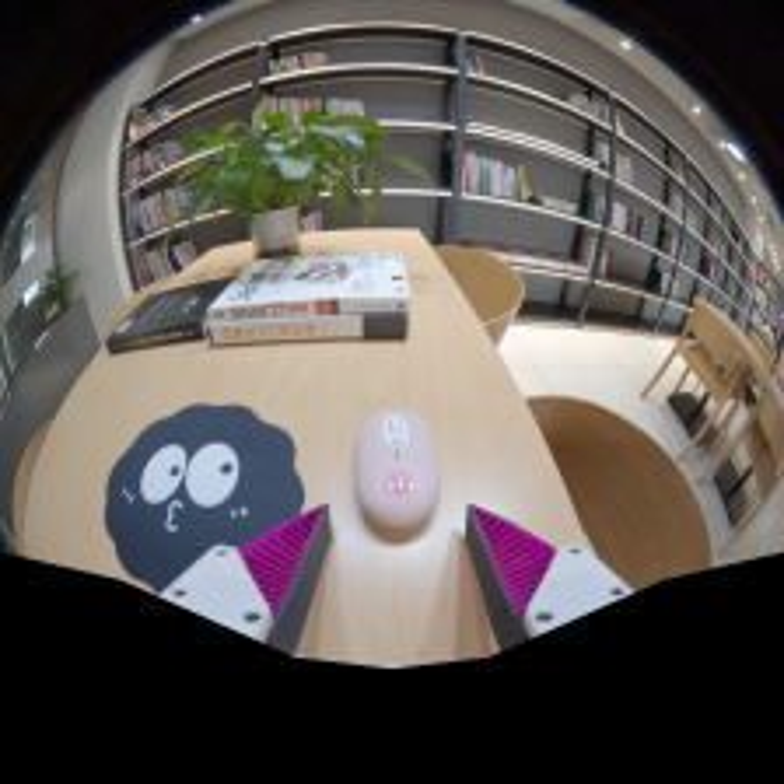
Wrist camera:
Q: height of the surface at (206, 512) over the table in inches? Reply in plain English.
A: Its height is 0.0 inches.
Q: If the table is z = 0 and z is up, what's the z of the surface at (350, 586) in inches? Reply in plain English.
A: It's 0.0 inches up.
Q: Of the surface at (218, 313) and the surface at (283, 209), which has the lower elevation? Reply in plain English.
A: The surface at (218, 313) is lower.
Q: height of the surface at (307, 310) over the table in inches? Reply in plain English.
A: It's 1.6 inches up.
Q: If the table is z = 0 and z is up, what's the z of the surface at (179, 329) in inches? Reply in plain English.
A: It's 0.9 inches up.
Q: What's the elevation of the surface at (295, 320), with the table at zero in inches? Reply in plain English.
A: Its height is 1.2 inches.
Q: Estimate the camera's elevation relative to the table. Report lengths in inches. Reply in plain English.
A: It's 8.0 inches up.
